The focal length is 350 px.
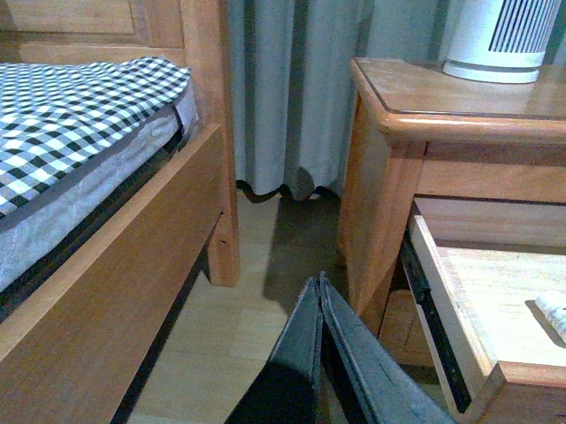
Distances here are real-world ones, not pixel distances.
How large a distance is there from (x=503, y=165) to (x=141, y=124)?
391 millimetres

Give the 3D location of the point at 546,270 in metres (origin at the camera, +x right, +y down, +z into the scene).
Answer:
(0.280, 0.057, 0.371)

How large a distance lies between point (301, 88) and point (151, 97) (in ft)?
2.219

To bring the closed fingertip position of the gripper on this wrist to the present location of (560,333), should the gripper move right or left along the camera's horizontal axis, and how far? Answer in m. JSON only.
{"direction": "right", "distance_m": 0.228}

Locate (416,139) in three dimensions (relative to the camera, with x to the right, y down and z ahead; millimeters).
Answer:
(132, -77, 347)

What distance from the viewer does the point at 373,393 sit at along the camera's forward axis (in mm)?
62

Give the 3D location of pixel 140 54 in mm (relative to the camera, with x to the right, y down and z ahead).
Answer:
(-219, -251, 539)

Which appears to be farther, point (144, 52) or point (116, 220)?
point (144, 52)

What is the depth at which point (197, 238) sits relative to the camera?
53.3 cm

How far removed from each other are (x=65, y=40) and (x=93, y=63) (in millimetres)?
61

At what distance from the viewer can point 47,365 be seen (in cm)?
23.9

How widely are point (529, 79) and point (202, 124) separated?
50.6cm

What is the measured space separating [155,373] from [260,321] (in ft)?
0.727

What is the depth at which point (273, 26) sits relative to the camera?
0.882m

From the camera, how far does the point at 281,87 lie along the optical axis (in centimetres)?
98.6

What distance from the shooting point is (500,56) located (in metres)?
0.494

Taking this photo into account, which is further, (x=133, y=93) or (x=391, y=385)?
(x=133, y=93)

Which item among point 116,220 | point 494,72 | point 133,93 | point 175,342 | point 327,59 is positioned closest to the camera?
point 116,220

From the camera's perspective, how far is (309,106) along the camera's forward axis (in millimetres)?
1038

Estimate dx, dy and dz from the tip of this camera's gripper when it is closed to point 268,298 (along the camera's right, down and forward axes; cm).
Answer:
(-4.1, 16.3, 70.1)

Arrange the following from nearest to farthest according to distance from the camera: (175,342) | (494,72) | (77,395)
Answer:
(77,395)
(494,72)
(175,342)

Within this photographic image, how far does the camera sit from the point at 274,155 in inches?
43.75

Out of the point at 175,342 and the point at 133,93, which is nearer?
the point at 133,93

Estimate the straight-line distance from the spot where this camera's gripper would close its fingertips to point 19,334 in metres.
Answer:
0.219

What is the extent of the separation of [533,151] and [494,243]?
0.111 meters

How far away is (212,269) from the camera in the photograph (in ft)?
2.522

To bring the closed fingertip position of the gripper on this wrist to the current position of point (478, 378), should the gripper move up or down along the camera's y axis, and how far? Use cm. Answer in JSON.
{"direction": "down", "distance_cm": 8.5}
